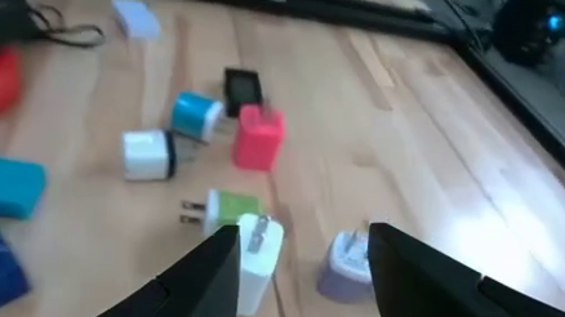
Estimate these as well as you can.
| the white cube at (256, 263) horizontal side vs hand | Left |
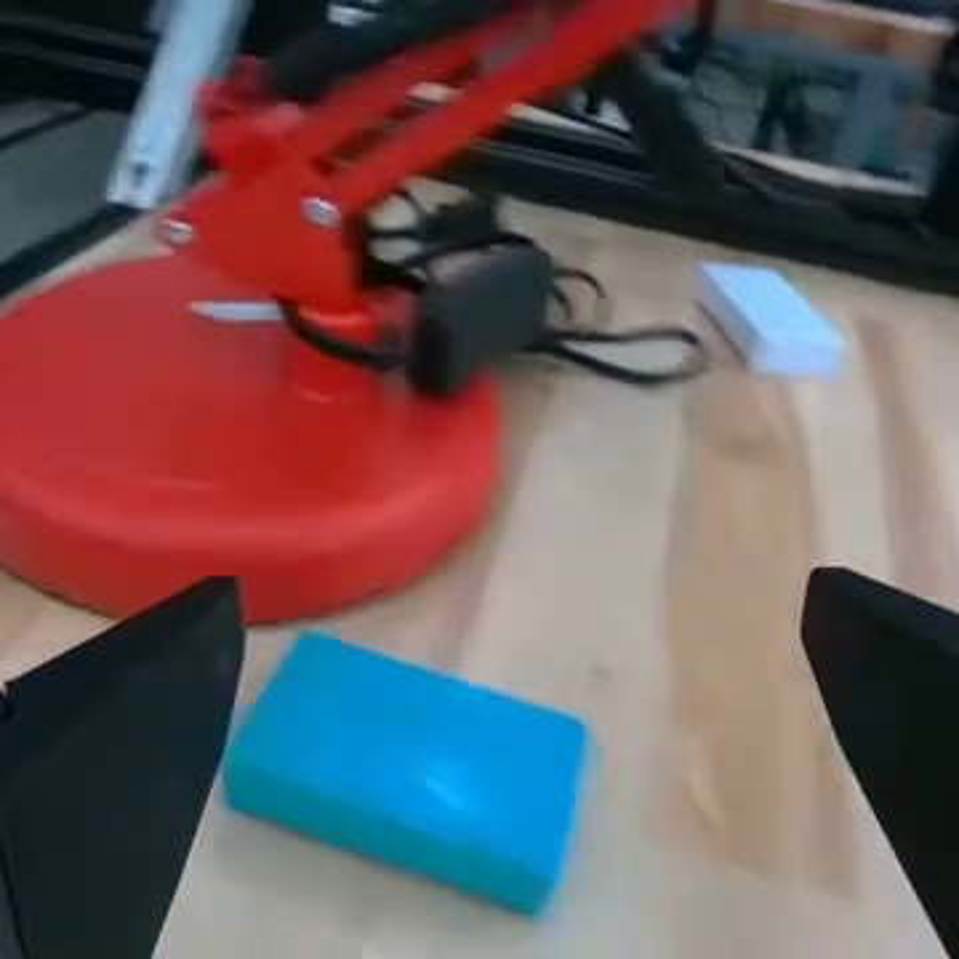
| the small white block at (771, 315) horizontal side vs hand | Right |
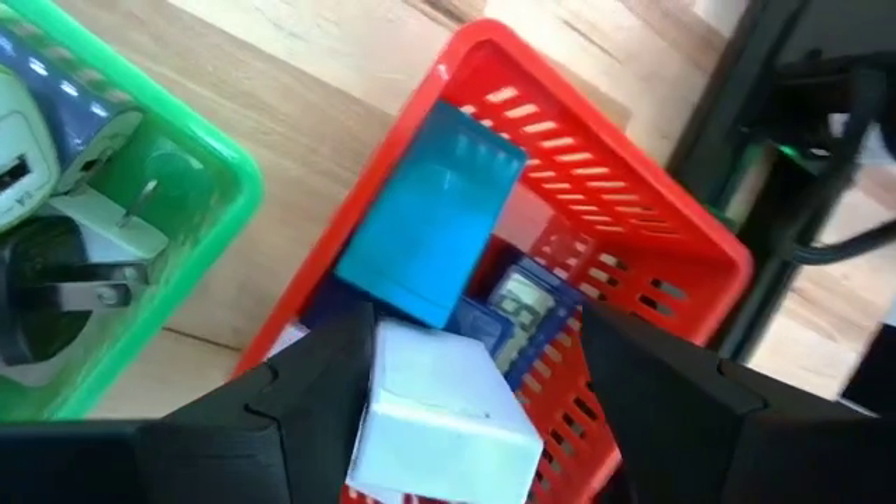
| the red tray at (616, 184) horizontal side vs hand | Right |
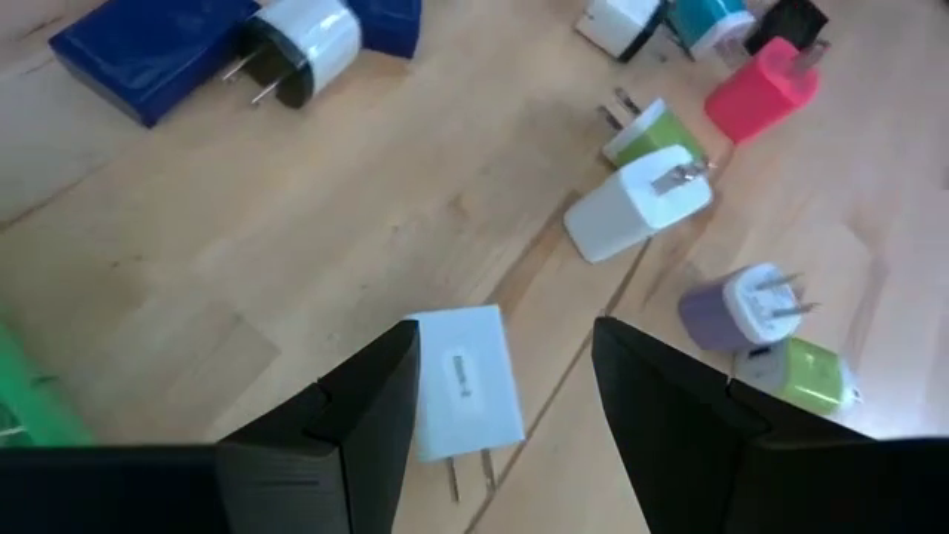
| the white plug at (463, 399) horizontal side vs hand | Left |
